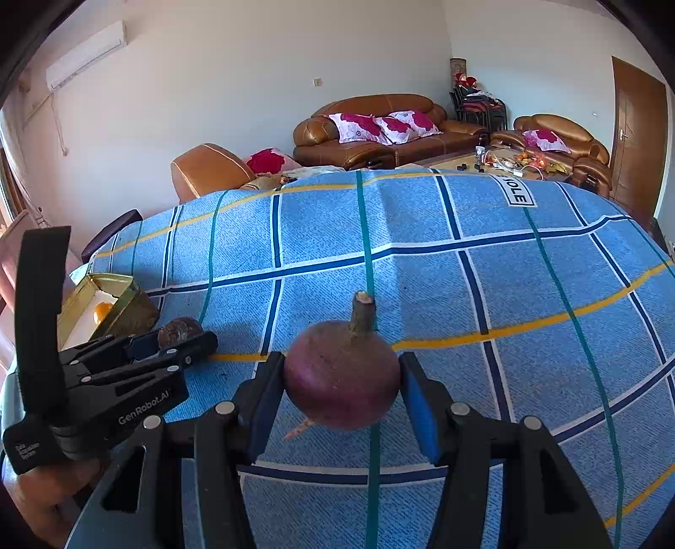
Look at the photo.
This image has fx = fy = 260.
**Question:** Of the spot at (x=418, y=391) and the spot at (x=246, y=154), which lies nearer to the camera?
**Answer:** The spot at (x=418, y=391).

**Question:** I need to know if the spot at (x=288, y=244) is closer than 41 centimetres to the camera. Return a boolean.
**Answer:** True

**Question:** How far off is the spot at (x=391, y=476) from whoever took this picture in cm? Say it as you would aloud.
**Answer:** Ten centimetres.

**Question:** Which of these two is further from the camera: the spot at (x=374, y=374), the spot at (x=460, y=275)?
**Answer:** The spot at (x=460, y=275).

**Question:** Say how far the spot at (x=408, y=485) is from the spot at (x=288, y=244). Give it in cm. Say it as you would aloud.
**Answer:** Twenty centimetres.

